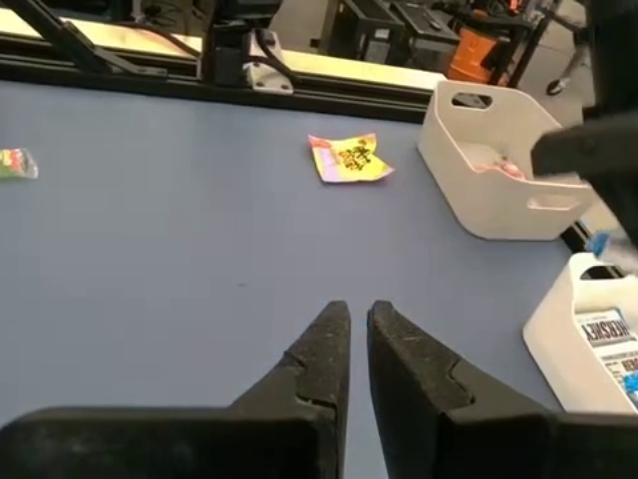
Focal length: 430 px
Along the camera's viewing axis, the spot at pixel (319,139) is 0.489 metres out.
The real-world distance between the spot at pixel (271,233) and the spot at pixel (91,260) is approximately 0.143 metres.
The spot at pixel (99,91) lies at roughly 0.479 metres from the camera.
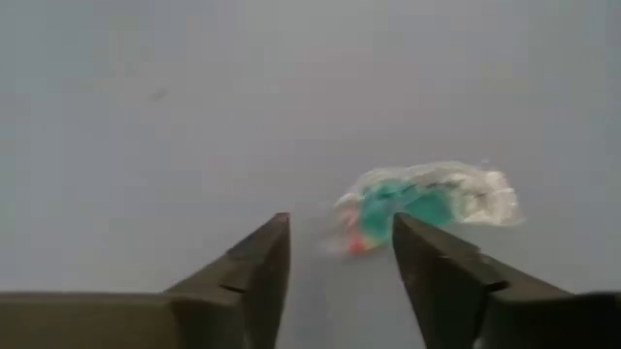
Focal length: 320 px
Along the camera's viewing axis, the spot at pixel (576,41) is 0.157 metres out.
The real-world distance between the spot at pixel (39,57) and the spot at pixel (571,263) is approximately 0.271 metres.
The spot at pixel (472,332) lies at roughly 0.060 metres from the camera.
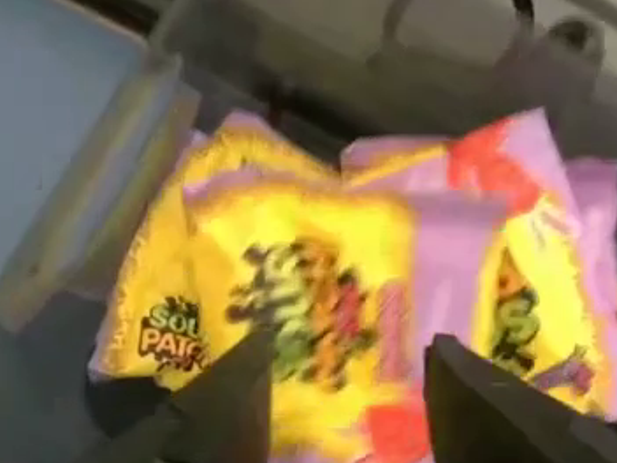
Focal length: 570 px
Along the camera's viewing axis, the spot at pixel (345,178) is 0.160 metres out.
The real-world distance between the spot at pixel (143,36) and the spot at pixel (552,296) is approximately 0.151 metres.
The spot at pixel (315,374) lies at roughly 0.127 metres from the camera.
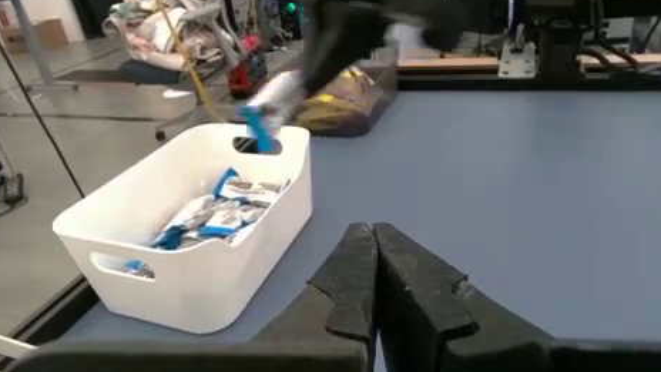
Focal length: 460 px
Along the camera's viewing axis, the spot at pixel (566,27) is 0.627 metres out.
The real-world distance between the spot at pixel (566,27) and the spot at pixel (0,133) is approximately 3.964 metres.
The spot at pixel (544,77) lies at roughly 0.649 metres from the camera.
